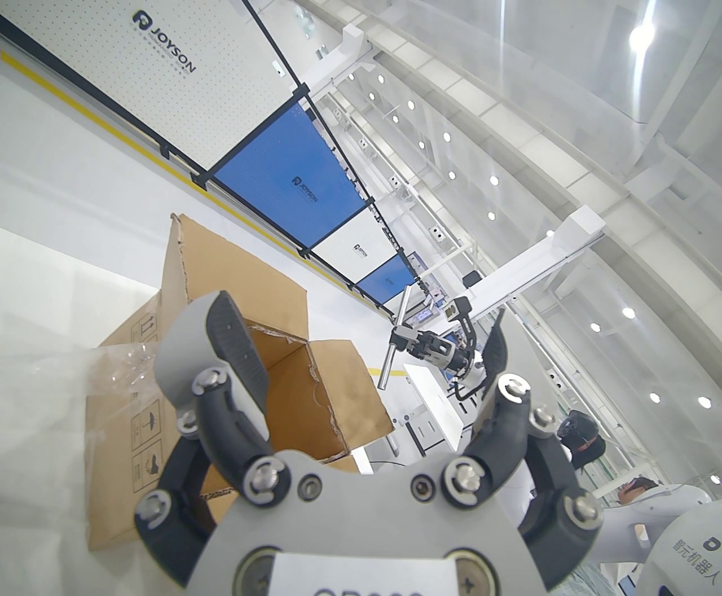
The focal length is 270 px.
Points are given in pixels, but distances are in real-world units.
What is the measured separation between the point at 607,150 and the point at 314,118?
830.5 centimetres

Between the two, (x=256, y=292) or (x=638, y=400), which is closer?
(x=256, y=292)

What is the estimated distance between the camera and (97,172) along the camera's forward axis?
1292mm

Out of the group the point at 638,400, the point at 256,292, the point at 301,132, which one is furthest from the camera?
the point at 638,400

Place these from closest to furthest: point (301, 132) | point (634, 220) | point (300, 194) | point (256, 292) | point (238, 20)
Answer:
point (256, 292)
point (238, 20)
point (301, 132)
point (300, 194)
point (634, 220)

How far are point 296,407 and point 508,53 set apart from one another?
10677mm

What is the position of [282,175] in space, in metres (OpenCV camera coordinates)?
(-0.804, -1.155, 2.509)

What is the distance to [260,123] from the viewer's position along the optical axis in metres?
2.062

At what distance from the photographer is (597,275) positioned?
24.876ft

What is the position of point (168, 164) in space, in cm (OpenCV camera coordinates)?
(-150.0, -100.7, 195.0)

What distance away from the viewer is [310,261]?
12.114ft

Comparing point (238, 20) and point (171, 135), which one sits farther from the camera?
point (171, 135)

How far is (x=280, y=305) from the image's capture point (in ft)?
1.693

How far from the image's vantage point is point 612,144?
6.376 m

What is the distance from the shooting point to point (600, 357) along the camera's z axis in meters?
8.352

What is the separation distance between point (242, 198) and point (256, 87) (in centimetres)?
94.4

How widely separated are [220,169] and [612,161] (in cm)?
916.6

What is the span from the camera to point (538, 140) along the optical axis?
7470 mm

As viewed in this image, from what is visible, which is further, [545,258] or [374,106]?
[374,106]

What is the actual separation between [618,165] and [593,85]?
208.3 cm

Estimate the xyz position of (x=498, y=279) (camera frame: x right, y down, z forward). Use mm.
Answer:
(3689, -522, 7574)

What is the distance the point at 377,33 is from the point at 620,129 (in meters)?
9.296

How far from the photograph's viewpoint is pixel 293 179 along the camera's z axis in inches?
102.32
